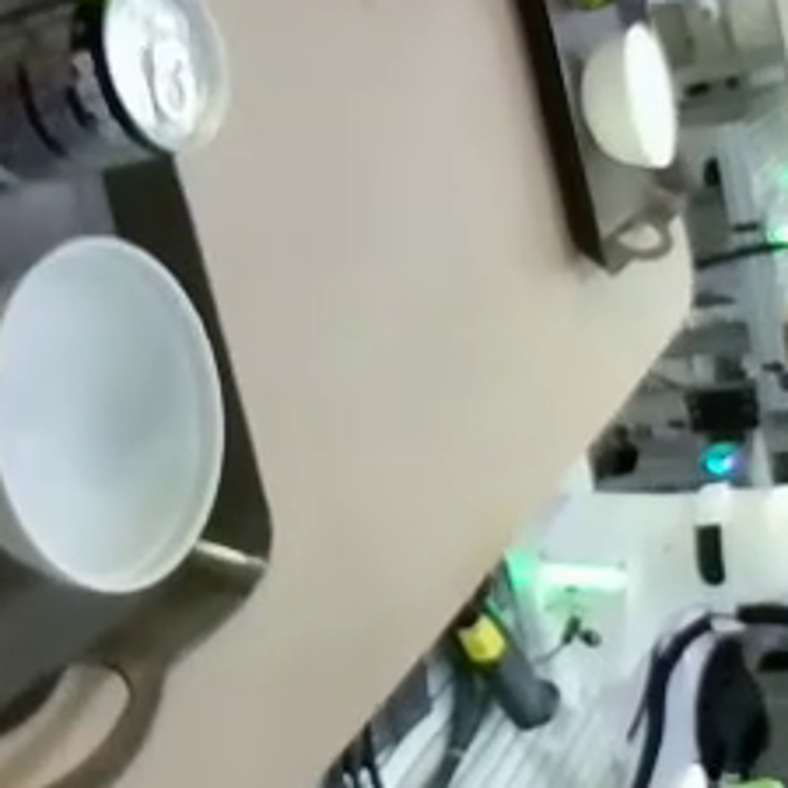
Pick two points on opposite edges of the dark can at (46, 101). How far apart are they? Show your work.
Real size: about 4.8 cm
Opposite edges: (25, 8), (63, 175)
Size in the image = sqrt((63 - 25)^2 + (175 - 8)^2) = 171 px
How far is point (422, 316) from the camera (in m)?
0.73
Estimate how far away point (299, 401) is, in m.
0.61
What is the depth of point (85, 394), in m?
0.44
